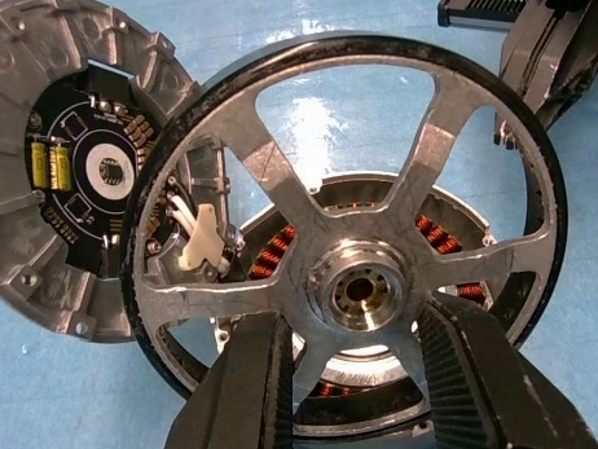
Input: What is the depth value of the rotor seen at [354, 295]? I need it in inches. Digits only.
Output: 3.7
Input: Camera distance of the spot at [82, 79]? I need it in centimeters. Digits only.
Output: 13.8
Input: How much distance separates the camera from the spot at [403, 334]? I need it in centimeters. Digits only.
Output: 9.8
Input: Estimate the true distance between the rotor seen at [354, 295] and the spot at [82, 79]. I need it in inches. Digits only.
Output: 3.8
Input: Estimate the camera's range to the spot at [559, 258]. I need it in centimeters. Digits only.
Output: 9.8
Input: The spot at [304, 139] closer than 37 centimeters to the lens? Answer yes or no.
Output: Yes
